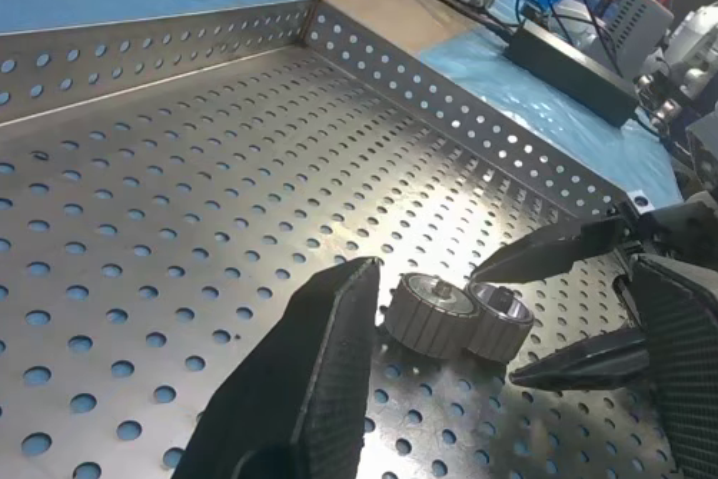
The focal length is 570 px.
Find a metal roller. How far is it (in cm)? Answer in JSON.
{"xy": [432, 318], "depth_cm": 22.3}
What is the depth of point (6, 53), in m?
0.203
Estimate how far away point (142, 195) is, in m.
0.224
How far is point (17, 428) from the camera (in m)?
0.142
